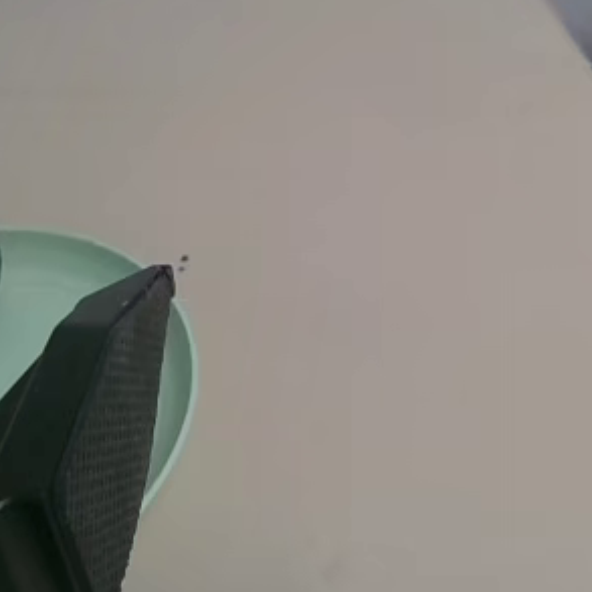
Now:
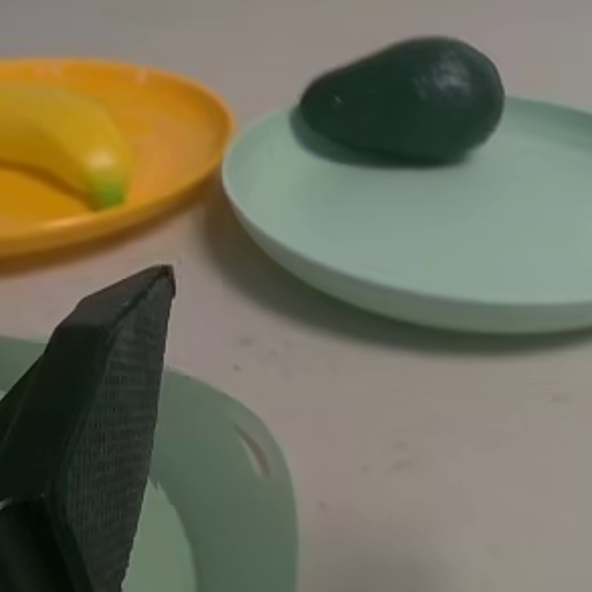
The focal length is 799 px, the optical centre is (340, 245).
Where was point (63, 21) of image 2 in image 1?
out of view
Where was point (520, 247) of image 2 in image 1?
hidden
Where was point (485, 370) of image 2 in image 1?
out of view
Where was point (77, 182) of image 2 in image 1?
out of view
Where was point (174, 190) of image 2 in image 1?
out of view
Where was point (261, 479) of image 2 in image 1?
out of view
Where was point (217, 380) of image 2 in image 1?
out of view
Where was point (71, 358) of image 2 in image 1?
on the gripper
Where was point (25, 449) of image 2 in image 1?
on the gripper
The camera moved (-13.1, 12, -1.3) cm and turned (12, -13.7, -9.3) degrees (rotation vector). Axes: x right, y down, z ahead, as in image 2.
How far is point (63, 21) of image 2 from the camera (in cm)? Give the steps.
Match in image 1: out of view, so can't triangulate
Depth ≈ 51.4 cm
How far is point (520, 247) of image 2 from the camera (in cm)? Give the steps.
Match in image 1: hidden, so can't triangulate
Depth ≈ 29.0 cm
